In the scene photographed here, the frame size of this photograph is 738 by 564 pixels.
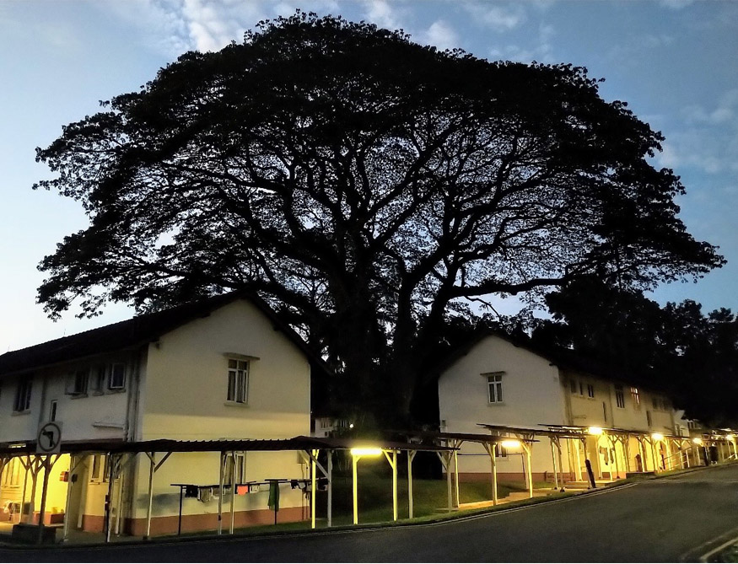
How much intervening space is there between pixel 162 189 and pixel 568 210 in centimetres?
1831

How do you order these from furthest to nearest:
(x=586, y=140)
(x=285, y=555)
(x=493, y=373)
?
(x=493, y=373), (x=586, y=140), (x=285, y=555)

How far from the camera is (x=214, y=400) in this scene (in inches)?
817

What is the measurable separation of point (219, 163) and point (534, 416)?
62.7 ft

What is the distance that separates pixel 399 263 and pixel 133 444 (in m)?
17.9

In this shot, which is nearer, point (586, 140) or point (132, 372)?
point (132, 372)

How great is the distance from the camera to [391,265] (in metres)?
31.5

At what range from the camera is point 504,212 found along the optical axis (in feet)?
103

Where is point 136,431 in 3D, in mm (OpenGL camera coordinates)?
(-6614, -4241, -18688)

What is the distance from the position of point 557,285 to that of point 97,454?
72.8 ft

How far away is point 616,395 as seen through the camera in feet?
126

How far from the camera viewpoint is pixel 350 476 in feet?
88.3

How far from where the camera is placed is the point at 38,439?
43.8 ft

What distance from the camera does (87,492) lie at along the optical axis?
788 inches

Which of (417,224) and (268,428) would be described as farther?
(417,224)

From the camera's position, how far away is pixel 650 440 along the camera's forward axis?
35500 millimetres

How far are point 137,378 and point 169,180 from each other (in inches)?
441

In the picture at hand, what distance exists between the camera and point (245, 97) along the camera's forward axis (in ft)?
82.3

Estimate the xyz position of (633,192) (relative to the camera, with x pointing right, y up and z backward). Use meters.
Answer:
(11.76, 3.97, -29.22)

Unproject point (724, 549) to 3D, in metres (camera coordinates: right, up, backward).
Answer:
(6.67, -5.02, -12.36)

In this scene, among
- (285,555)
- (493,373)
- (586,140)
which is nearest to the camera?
(285,555)

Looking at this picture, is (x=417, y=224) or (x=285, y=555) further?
(x=417, y=224)

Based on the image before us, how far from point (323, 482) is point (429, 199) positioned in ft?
44.2
